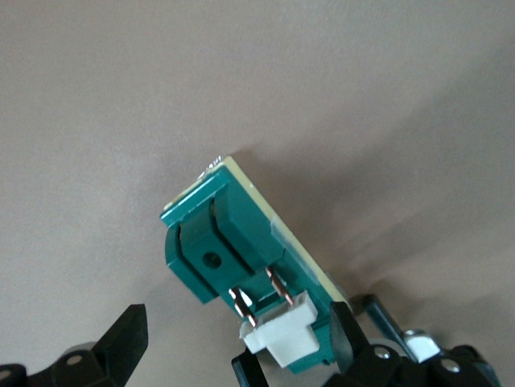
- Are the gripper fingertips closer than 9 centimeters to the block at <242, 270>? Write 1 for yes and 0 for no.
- 1
